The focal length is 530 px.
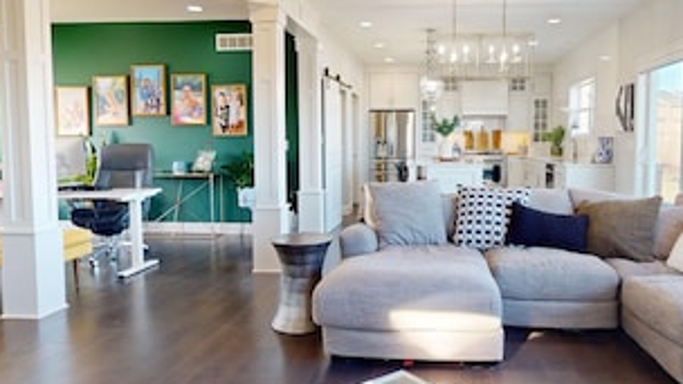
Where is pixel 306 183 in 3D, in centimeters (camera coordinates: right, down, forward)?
(-33, -11, 579)

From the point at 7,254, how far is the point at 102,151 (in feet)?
7.86

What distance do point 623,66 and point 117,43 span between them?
6141 millimetres

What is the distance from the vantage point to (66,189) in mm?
6432

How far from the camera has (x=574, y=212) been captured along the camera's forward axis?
3.75 meters

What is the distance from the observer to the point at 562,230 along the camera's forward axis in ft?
11.4

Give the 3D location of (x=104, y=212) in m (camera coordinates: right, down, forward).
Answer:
(-2.09, 0.17, 5.04)

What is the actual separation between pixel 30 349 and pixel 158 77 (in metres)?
4.17

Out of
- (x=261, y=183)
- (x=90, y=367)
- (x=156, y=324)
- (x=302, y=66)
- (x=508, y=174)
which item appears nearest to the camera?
(x=90, y=367)

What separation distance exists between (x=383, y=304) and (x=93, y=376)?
152 centimetres

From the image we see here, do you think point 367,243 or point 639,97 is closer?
point 367,243

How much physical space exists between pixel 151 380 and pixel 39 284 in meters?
1.52

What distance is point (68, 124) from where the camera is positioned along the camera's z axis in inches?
278

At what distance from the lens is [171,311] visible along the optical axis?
12.8ft

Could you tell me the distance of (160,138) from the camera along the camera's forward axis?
271 inches

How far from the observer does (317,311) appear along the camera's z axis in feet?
9.42

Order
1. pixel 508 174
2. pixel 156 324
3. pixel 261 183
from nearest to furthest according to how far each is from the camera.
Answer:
1. pixel 156 324
2. pixel 261 183
3. pixel 508 174

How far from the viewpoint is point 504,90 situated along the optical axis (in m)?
9.43

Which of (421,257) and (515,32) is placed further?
(515,32)

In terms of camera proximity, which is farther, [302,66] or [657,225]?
[302,66]

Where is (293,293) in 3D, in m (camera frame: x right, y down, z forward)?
(-0.28, 0.63, 3.41)

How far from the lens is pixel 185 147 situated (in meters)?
6.85

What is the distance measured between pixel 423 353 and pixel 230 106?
466 cm
